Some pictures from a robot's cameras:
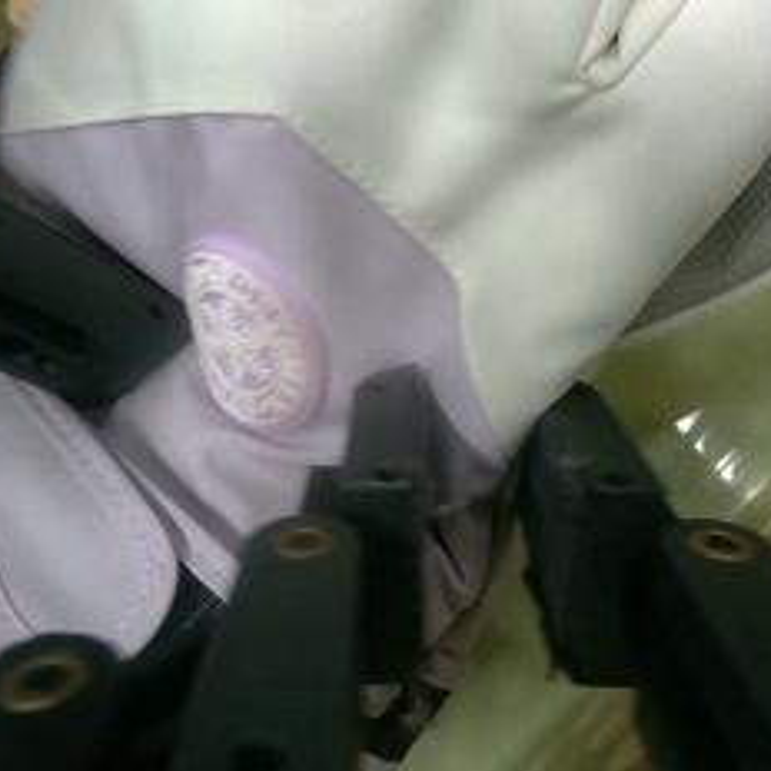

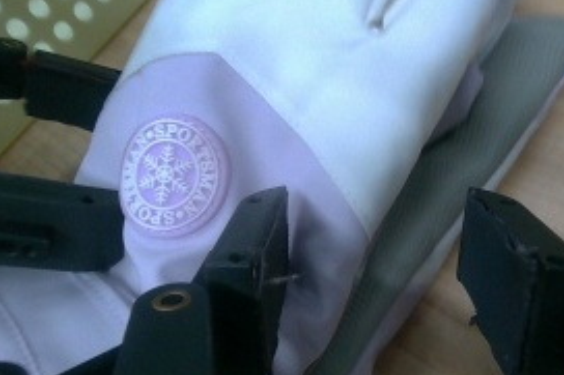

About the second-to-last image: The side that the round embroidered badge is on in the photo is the left.
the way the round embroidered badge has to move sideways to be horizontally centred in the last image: right.
